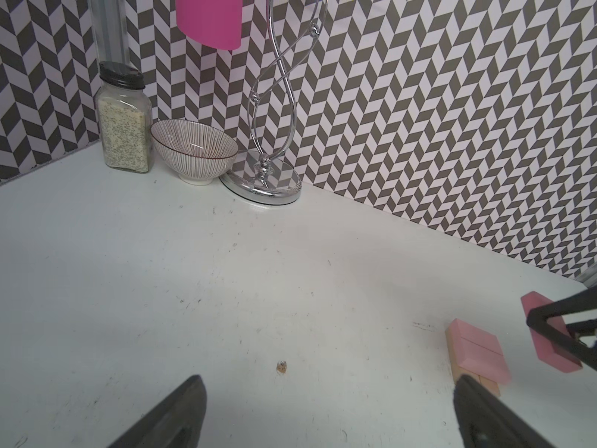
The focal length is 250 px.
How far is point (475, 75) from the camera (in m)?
0.451
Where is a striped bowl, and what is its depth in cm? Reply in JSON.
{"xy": [201, 159], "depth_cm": 34.1}
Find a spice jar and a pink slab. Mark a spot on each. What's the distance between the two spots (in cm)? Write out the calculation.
Spice jar: at (124, 106), depth ≈ 30.7 cm
Pink slab: at (482, 338), depth ≈ 32.4 cm
Gap in the image plane ≈ 52.5 cm
Depth gap = 32.4 - 30.7 = 1.7 cm
Total distance = √(gap in the image plane² + depth gap²) = √(52.5² + 1.7²) = 52.5 cm
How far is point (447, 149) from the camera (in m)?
0.515
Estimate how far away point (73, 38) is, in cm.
37.4
